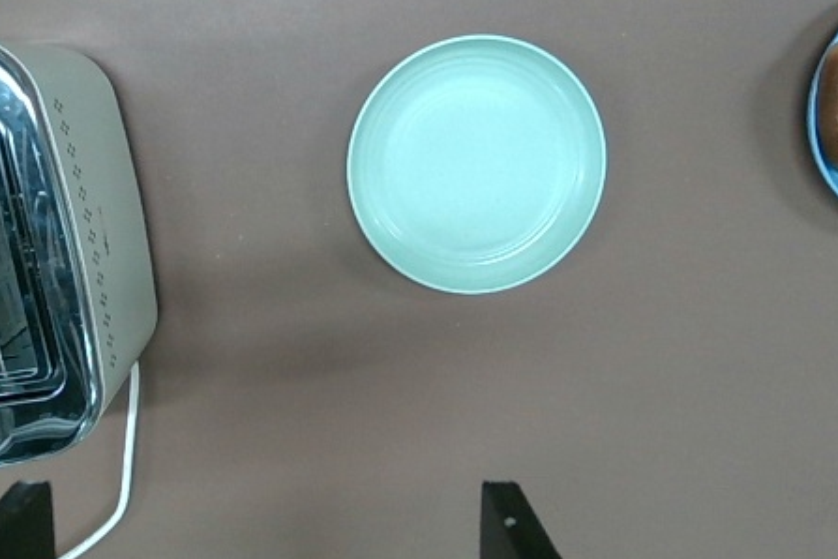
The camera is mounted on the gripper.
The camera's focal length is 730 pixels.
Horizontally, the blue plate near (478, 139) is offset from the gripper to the right.
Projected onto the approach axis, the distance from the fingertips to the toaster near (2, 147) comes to 23.7 centimetres.
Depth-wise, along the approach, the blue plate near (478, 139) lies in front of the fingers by 41.4 centimetres.
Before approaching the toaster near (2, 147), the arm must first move 16.0 centimetres to the left and 8.2 centimetres up.
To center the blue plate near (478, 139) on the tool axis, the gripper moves 13.7 centimetres to the right and 9.0 centimetres up.
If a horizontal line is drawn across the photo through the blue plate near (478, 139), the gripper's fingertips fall below it.
